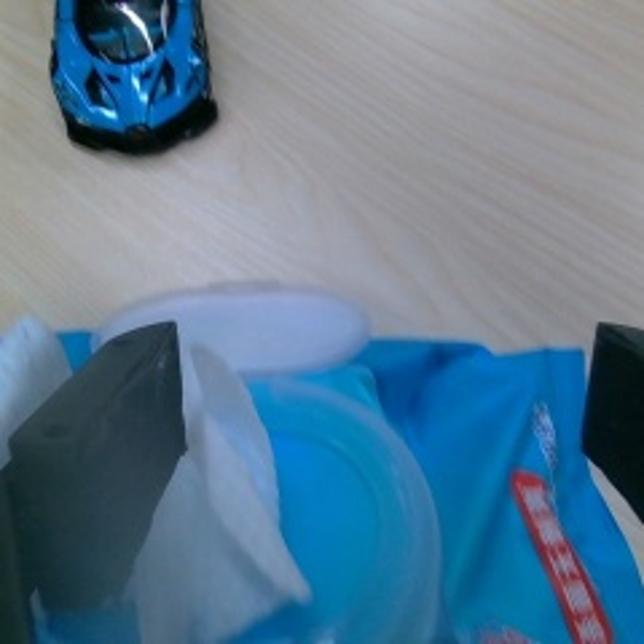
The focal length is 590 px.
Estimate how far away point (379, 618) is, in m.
0.120
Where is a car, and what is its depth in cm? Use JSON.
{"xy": [130, 63], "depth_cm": 24.7}
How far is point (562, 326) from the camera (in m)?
0.229
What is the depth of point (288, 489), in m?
0.137
